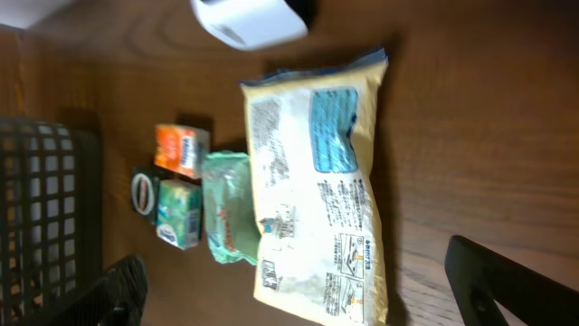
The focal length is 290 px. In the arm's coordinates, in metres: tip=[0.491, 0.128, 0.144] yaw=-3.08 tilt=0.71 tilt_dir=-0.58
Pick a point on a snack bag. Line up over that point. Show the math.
Snack bag: pixel (310, 108)
Going straight down, the gripper lands at: (405, 203)
Offset right in the picture ≈ -0.056 m
Offset up in the picture ≈ 0.072 m
Picture right, in the arm's axes = (cos(yaw), sin(yaw)) = (cos(-3.08), sin(-3.08)) = (-0.998, -0.062)
Picture up, in the arm's axes = (-sin(yaw), cos(yaw)) = (0.062, -0.998)
Move = offset right × picture right + offset up × picture up = -0.056 × (-0.998, -0.062) + 0.072 × (0.062, -0.998) = (0.060, -0.068) m
Goal = tip + move = (0.491, 0.128) + (0.060, -0.068) = (0.551, 0.060) m
Length of the move = √(0.060² + (-0.068)²) = 0.091 m
Lined up before the move (within 0.02 m)? 0.091 ≥ 0.02, so no
